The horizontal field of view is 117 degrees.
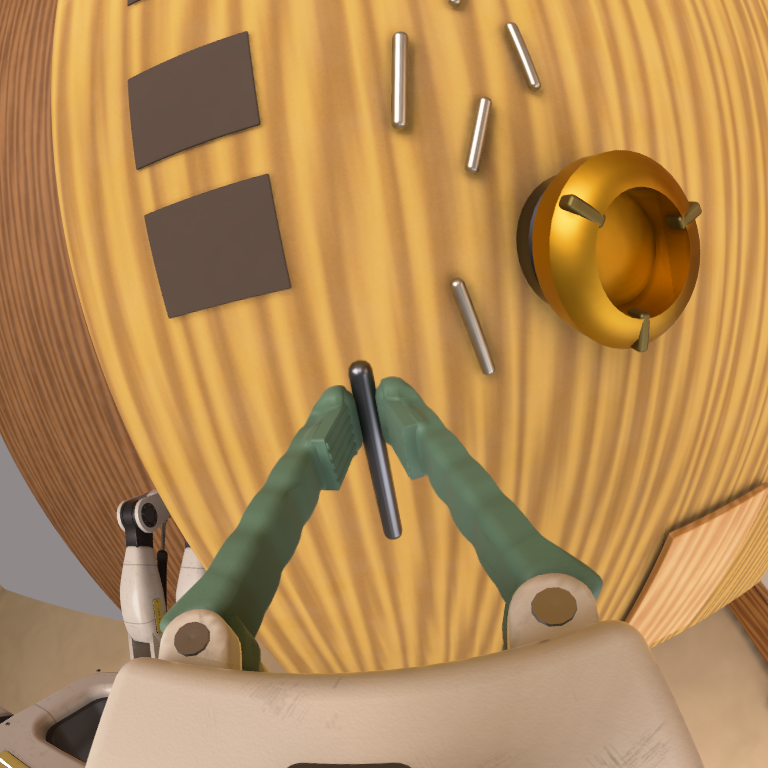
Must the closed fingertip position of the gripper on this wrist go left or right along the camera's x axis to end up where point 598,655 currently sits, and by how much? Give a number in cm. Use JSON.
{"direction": "right", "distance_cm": 4.0}

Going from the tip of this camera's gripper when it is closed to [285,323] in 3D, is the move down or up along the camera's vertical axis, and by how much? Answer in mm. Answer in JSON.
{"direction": "up", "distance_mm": 60}

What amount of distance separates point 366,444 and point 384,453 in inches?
0.40

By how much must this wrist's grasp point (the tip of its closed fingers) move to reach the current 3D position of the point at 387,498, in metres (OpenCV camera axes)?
(0.009, 0.046, 0.012)

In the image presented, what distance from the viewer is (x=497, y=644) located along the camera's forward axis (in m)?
0.50

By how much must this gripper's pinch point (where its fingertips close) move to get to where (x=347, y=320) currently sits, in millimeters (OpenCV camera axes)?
(-21, -62, 107)

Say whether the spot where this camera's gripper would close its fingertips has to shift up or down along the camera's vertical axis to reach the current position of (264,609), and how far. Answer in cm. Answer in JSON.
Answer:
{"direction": "down", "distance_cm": 5.1}

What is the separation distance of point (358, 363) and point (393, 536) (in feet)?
0.34

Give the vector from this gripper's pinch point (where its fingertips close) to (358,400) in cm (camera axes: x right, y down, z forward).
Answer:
(-0.4, -0.6, -1.0)

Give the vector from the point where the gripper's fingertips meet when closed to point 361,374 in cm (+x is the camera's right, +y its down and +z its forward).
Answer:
(-0.3, -1.7, -1.6)

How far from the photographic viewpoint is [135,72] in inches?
7.25

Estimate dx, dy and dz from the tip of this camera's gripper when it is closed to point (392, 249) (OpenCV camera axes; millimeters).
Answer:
(13, -112, 87)

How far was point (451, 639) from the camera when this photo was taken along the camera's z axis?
0.48 m

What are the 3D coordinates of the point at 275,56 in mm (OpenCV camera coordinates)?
(-81, -245, 196)

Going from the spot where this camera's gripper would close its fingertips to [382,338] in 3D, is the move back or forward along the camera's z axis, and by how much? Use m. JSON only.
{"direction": "forward", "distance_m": 0.114}

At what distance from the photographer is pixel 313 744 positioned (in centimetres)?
3.5

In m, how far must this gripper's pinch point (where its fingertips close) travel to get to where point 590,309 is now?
0.15

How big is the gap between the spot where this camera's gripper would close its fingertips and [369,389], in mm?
16

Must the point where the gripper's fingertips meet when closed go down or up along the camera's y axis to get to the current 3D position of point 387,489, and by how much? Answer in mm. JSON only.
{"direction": "down", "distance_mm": 41}
